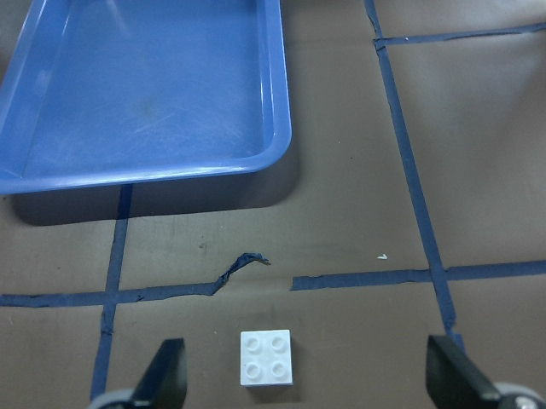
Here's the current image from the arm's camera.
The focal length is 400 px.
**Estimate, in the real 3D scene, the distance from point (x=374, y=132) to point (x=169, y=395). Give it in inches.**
It's about 10 inches.

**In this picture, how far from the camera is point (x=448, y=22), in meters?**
Maybe 0.39 meters.

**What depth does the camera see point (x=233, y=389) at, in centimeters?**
Depth: 23 centimeters.

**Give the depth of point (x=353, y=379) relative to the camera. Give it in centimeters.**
Approximately 23 centimeters.

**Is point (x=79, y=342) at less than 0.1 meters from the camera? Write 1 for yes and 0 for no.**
0

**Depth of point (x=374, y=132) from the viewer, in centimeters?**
32 centimeters from the camera.

